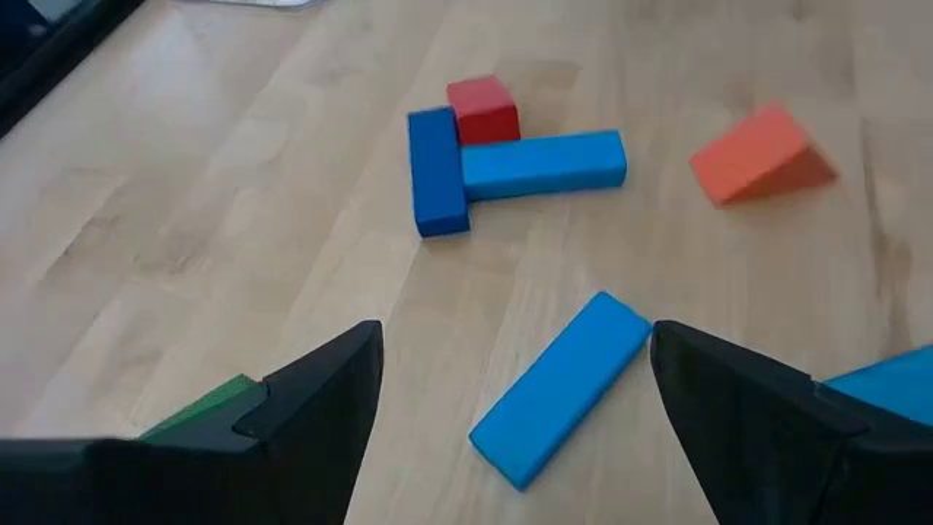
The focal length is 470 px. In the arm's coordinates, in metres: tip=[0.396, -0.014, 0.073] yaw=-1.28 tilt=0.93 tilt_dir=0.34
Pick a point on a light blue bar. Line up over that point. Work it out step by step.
Light blue bar: at (560, 388)
Where the gripper would land: (513, 424)
Offset right in the image ≈ 0.017 m
Offset up in the image ≈ 0.013 m
Image right, in the arm's axes = (cos(yaw), sin(yaw)) = (cos(-1.28), sin(-1.28)) = (0.287, -0.958)
Image up, in the arm's axes = (-sin(yaw), cos(yaw)) = (0.958, 0.287)
Move = offset right · image right + offset up · image up = 0.017 · (0.287, -0.958) + 0.013 · (0.958, 0.287) = (0.017, -0.013) m
New position = tip + move = (0.396, -0.014) + (0.017, -0.013) = (0.413, -0.027) m
Length of the move = √(0.017² + (-0.013)²) = 0.021 m
Lined up before moving (within 0.02 m)? 0.021 ≥ 0.02, so no
